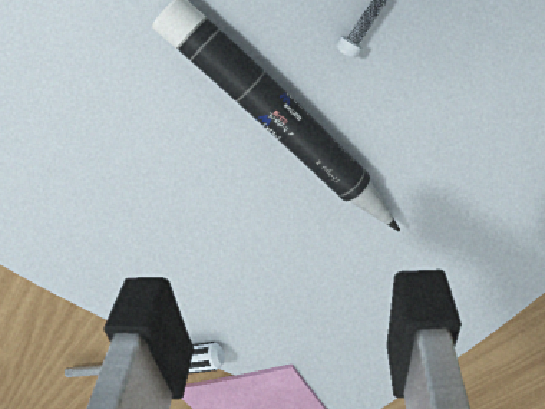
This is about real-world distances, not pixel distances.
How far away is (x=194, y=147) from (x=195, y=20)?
64 mm

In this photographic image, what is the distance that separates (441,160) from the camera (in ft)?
0.634

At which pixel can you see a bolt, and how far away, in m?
[362, 27], 0.158 m

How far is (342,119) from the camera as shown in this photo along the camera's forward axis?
188mm

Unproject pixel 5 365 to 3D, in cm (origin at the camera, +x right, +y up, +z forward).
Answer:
(-25.8, -14.2, 33.9)

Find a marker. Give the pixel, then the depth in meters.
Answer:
[268,105], 0.169 meters

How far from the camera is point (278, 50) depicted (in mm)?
173

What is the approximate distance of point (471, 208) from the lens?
0.678 feet

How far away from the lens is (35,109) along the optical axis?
7.67 inches

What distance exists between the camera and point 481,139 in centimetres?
18.5

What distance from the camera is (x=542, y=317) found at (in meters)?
0.250

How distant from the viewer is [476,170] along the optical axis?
0.194m

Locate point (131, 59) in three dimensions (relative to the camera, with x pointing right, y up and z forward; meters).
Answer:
(-0.063, 0.064, 0.179)

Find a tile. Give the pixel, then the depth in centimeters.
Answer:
(261, 405), 32.1 centimeters
